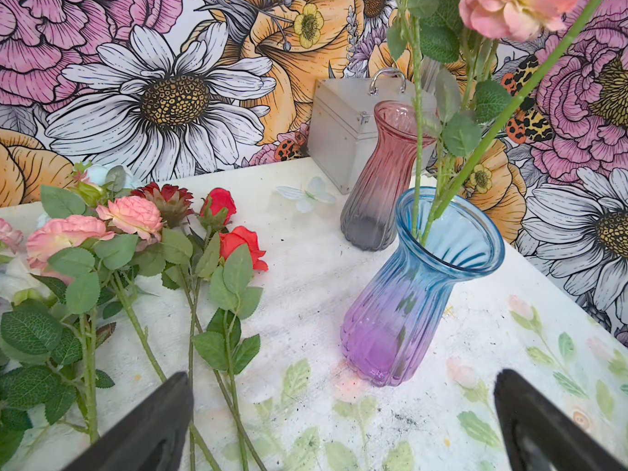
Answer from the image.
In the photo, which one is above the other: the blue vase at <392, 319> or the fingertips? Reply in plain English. The blue vase at <392, 319> appears above the fingertips in the photo.
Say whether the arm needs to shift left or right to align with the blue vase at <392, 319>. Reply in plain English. Pretty sure it's right.
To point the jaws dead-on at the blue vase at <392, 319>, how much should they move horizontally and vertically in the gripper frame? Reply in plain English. Aligning the claw with the blue vase at <392, 319> in the gripper's frame takes 45 millimetres to the right and 141 millimetres down.
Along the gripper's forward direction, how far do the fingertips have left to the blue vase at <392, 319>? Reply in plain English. The blue vase at <392, 319>: 173 millimetres.
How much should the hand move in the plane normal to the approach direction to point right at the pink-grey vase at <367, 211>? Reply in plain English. It's 32 millimetres to the right and 130 millimetres down.
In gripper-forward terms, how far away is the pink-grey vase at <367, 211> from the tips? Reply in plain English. Close to 383 millimetres.
